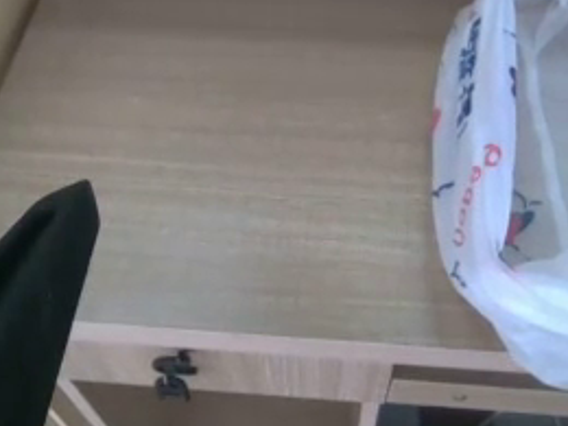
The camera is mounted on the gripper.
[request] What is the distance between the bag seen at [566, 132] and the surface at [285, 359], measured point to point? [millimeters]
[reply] 268 millimeters
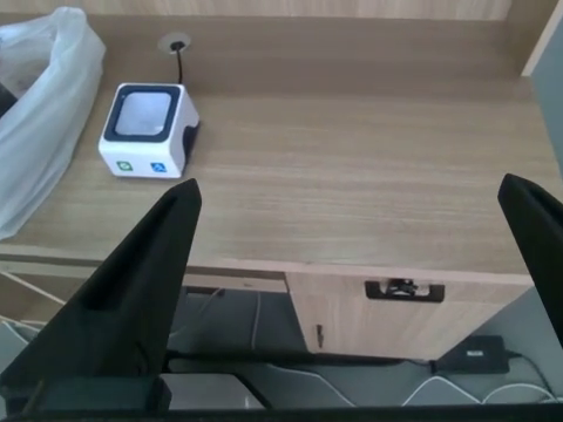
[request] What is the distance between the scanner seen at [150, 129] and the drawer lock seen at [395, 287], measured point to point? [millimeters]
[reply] 367 millimeters
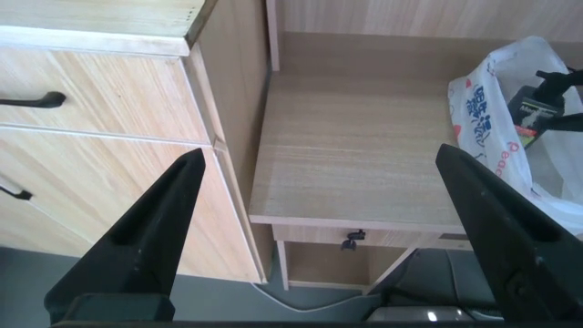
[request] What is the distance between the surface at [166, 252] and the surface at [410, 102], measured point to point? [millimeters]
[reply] 579 millimeters
